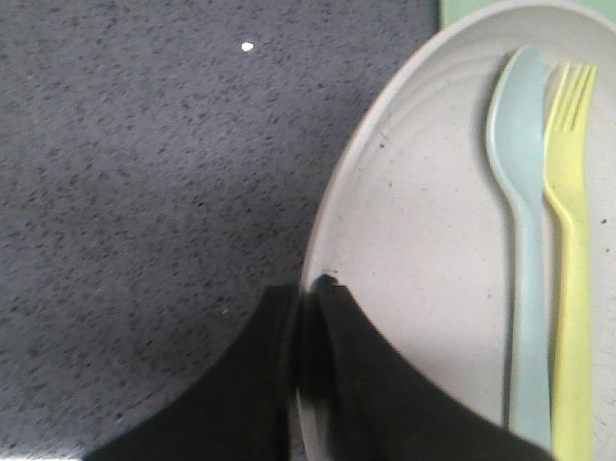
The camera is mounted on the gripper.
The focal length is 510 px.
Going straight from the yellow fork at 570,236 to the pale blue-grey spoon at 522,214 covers 28 mm.
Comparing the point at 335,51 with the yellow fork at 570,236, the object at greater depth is the point at 335,51.
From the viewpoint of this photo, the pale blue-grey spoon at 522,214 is 192 mm away.
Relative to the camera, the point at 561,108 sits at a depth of 205 mm.
